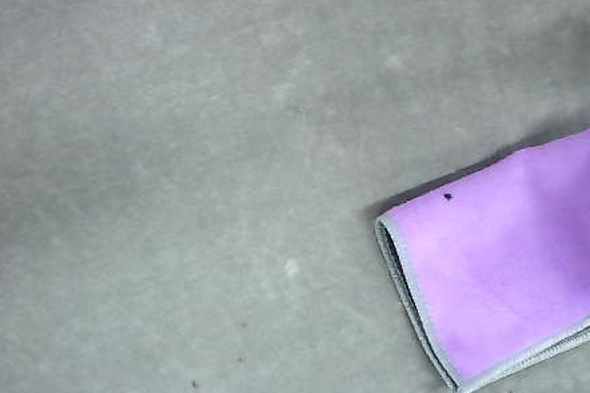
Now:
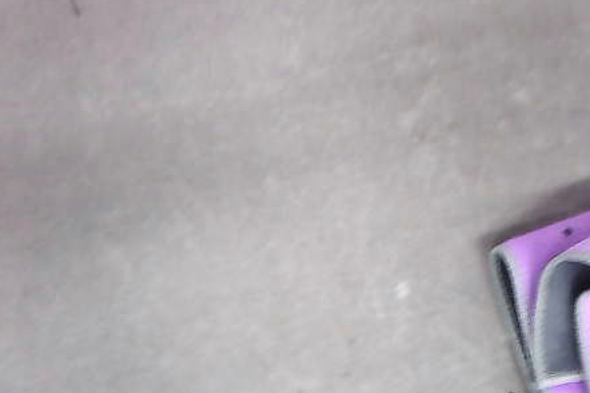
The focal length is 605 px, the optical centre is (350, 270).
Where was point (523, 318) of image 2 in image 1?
[413, 285]
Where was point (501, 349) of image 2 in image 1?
[395, 317]
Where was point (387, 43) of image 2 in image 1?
[251, 15]
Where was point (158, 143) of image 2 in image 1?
[11, 137]
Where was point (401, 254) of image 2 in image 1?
[286, 232]
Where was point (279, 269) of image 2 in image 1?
[159, 259]
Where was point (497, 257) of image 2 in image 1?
[382, 226]
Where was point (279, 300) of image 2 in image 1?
[162, 291]
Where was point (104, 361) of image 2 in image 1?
out of view
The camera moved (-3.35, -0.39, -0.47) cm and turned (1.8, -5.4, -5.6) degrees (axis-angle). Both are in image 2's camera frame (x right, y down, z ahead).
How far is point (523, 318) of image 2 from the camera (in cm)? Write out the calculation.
Same point in image 1: (413, 285)
Lens distortion: small
Without the rotation = (413, 285) rotated by (-1.8, 5.4, 5.6) degrees = (469, 313)
Shift in x = 469 - 523 = -54 px
Pixels from centre = 469 - 350 = 119 px
Depth = (focal length × move right - pixels from centre × move ahead) / shift = (605 × (-3.35) - 119 × (-0.47)) / (-54) = (-2026.75 - (-55.93)) / (-54) = -1970.82 / (-54) = 36.5 cm
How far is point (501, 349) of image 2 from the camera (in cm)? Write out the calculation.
Same point in image 1: (395, 317)
Lens distortion: small
Without the rotation = (395, 317) rotated by (-1.8, 5.4, 5.6) degrees = (447, 344)
Shift in x = 447 - 501 = -54 px
Pixels from centre = 447 - 350 = 97 px
Depth = (focal length × move right - pixels from centre × move ahead) / shift = (605 × (-3.35) - 97 × (-0.47)) / (-54) = (-2026.75 - (-45.59)) / (-54) = -1981.16 / (-54) = 36.7 cm
